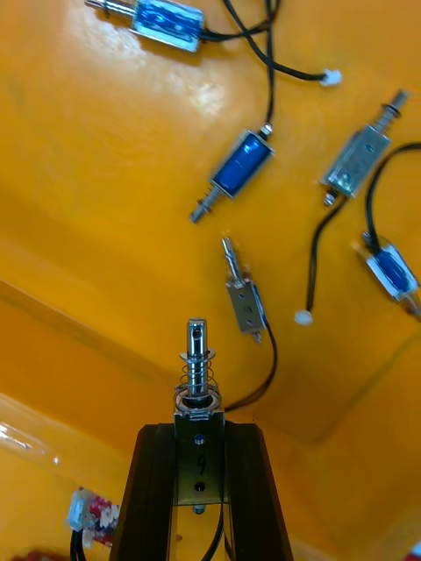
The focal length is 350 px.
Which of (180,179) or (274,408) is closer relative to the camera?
(180,179)

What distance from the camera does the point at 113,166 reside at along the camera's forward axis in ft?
0.584

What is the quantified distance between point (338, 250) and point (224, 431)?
12.2 centimetres

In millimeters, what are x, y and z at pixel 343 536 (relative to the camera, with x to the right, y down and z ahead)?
(71, 133, 171)

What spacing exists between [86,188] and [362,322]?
169 millimetres

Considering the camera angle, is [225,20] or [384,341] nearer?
[225,20]

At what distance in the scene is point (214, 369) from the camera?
21.1 centimetres

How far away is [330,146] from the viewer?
0.168 metres

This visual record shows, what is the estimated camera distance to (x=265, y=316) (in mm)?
195

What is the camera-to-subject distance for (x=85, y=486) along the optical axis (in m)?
0.159

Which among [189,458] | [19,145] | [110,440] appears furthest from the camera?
[19,145]

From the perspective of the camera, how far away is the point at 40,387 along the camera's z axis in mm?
159

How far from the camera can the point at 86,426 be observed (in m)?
0.155

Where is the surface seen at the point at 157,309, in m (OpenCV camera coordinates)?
(-0.026, 0.022, 0.201)

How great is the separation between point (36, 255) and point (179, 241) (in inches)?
3.25

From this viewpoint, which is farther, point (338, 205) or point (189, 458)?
point (338, 205)

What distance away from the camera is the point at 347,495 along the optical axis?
18.2 cm

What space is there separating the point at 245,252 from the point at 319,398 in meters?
0.105

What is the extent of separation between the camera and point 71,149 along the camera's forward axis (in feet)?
0.579

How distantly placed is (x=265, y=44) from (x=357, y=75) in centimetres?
4.5

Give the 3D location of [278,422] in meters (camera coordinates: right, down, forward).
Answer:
(0.049, 0.097, 0.220)

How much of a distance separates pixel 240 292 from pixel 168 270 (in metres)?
0.042

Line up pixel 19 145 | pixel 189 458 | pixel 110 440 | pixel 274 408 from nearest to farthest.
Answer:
pixel 189 458, pixel 110 440, pixel 19 145, pixel 274 408
